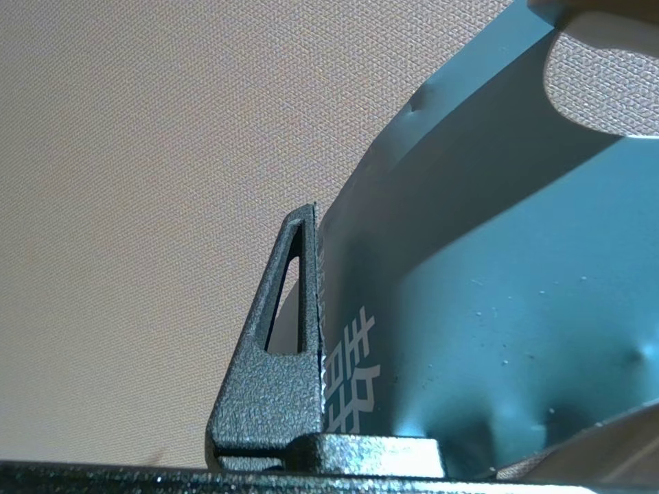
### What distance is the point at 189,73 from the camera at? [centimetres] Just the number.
17.8

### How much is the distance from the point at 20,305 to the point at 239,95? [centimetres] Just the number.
18.1

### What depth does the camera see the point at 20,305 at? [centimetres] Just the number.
23.8

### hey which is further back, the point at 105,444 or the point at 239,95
point at 105,444

